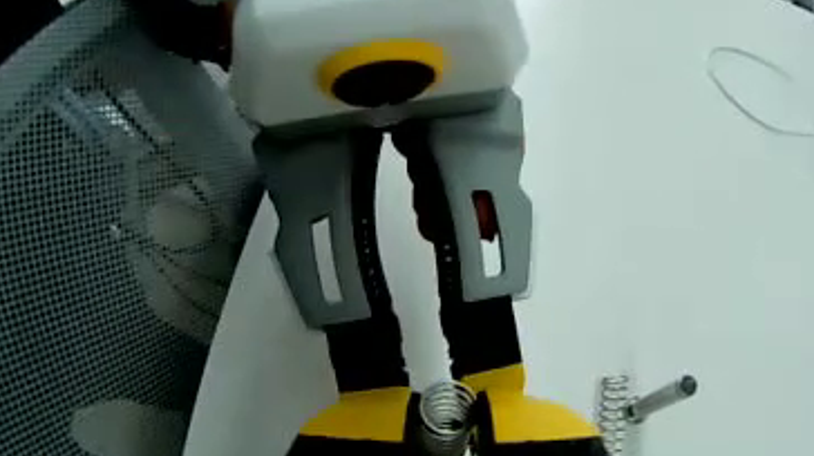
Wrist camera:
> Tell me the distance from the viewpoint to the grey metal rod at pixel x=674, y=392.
approximately 19.1 centimeters
